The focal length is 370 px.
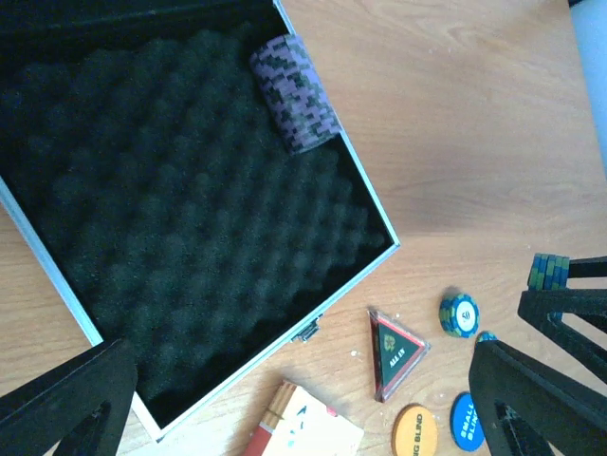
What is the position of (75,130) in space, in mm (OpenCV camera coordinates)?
(-119, -52, 194)

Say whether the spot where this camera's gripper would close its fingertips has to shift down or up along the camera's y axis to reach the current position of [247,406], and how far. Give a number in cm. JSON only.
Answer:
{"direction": "down", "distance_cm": 7.7}

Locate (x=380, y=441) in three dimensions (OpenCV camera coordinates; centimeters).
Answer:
(6.2, 16.2, 28.3)

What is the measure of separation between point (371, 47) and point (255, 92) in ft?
0.53

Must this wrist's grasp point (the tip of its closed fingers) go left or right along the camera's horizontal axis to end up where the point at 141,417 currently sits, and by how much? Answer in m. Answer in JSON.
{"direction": "left", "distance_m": 0.077}

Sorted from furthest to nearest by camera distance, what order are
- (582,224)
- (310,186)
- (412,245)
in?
(582,224)
(412,245)
(310,186)

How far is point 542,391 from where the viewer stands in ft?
0.22

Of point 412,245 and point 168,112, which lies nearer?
point 168,112

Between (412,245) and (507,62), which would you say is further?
(507,62)

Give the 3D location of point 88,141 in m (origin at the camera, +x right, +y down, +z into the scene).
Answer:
(-0.113, -0.047, 0.196)

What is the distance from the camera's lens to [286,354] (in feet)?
0.84

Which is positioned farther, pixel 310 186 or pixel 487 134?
pixel 487 134

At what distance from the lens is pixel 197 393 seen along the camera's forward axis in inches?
7.73

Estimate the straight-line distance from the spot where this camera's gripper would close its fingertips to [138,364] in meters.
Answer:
0.13

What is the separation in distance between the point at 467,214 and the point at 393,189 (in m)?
0.11

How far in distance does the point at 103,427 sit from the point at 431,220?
1.068ft

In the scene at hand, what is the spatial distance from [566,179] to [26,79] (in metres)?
0.61

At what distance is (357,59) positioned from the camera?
33.8 cm

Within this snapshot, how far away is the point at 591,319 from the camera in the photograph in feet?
0.74

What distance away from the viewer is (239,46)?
0.833 ft

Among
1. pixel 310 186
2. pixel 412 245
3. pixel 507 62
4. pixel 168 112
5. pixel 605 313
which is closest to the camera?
pixel 605 313

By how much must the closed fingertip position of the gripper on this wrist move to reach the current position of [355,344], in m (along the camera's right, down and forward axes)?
(0.042, 0.054, 0.190)

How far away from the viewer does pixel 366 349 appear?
291 millimetres

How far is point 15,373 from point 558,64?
0.74m

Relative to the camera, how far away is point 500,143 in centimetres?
44.3

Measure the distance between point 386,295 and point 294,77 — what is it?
0.609 feet

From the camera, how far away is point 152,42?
0.723ft
